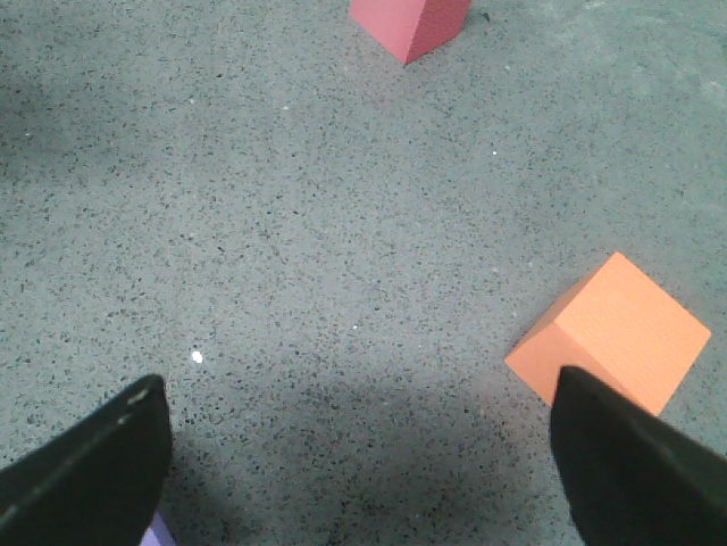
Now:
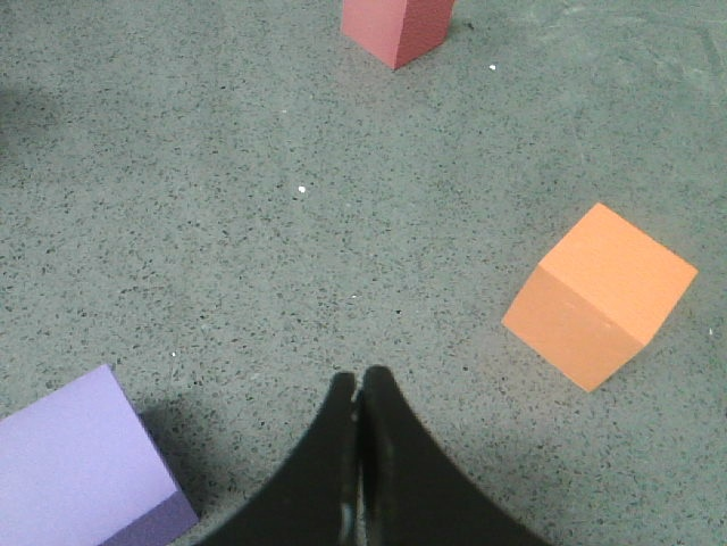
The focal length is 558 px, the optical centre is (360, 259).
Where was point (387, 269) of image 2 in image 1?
[390, 297]
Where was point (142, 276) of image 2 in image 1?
[130, 298]
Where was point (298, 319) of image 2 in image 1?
[296, 351]
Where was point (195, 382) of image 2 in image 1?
[187, 421]
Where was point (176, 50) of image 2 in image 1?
[168, 27]
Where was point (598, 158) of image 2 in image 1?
[609, 179]
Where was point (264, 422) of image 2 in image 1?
[258, 466]
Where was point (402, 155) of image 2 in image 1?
[410, 166]
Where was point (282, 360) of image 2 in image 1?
[278, 397]
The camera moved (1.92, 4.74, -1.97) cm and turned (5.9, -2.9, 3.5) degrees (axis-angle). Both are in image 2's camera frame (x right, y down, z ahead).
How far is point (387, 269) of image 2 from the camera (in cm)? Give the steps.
Same point in image 1: (390, 297)
Lens distortion: small
Corrected for the turn = (390, 297) rotated by (-5.9, 2.9, -3.5) degrees = (423, 353)
Shift in y = 353 - 269 = 84 px
Pixels from centre = 353 - 259 = 94 px
Depth = (focal length · move down - pixels from centre · move ahead) / shift = (558 · 4.74 - 94 · (-1.97)) / 84 = (2644.92 - (-185.18)) / 84 = 2830.1 / 84 = 33.7 cm
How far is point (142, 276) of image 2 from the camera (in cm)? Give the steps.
Same point in image 1: (130, 298)
Lens distortion: small
Corrected for the turn = (130, 298) rotated by (-5.9, 2.9, -3.5) degrees = (164, 368)
Shift in y = 368 - 276 = 92 px
Pixels from centre = 368 - 259 = 109 px
Depth = (focal length · move down - pixels from centre · move ahead) / shift = (558 · 4.74 - 109 · (-1.97)) / 92 = (2644.92 - (-214.73)) / 92 = 2859.65 / 92 = 31.1 cm
